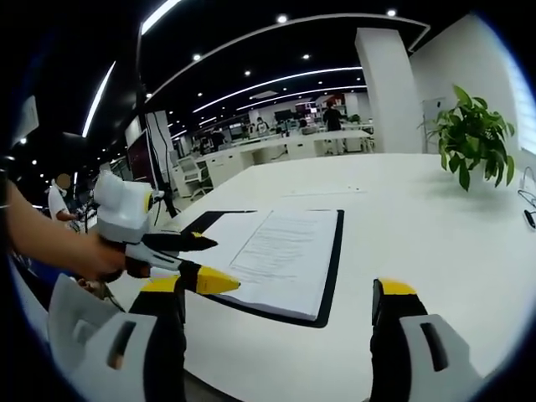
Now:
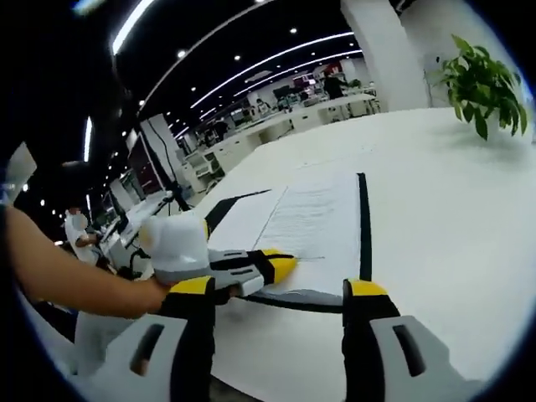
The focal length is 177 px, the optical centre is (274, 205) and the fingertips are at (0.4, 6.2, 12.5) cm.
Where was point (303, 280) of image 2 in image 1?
[272, 296]
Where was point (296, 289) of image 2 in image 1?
[266, 301]
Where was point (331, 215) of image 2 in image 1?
[307, 244]
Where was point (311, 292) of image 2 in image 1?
[279, 306]
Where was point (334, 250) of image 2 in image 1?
[304, 275]
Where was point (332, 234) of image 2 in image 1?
[304, 261]
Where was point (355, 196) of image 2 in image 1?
[331, 231]
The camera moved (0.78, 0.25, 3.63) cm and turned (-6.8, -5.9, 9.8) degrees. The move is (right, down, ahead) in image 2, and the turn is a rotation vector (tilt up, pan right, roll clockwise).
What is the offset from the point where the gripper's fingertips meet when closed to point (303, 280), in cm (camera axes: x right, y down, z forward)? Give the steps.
Match in image 1: (272, 296)
Lens distortion: too large to triangulate
Depth ≈ 21.5 cm
Right of the camera ≈ 3.8 cm
Down from the camera ≈ 9.9 cm
Offset = (right, down, depth) − fingertips = (3.8, 9.9, 21.5) − (0.4, 6.2, 12.5) = (3.4, 3.7, 9.0) cm
If I closed now, would that point be between the fingertips? no
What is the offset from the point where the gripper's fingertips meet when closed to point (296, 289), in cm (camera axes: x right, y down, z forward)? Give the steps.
Match in image 1: (266, 301)
Lens distortion: too large to triangulate
Depth ≈ 20.7 cm
Right of the camera ≈ 2.8 cm
Down from the camera ≈ 10.7 cm
Offset = (right, down, depth) − fingertips = (2.8, 10.7, 20.7) − (0.4, 6.2, 12.5) = (2.4, 4.5, 8.2) cm
If I closed now, would that point be between the fingertips? no
